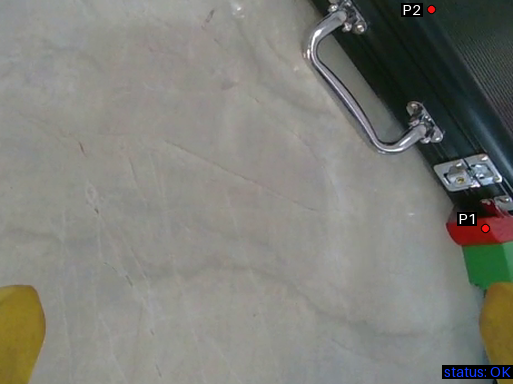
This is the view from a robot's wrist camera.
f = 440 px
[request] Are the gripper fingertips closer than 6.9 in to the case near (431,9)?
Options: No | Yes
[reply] No
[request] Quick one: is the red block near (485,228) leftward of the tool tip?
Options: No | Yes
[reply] No
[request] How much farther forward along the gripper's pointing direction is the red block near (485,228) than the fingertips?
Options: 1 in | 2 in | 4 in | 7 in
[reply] 7 in
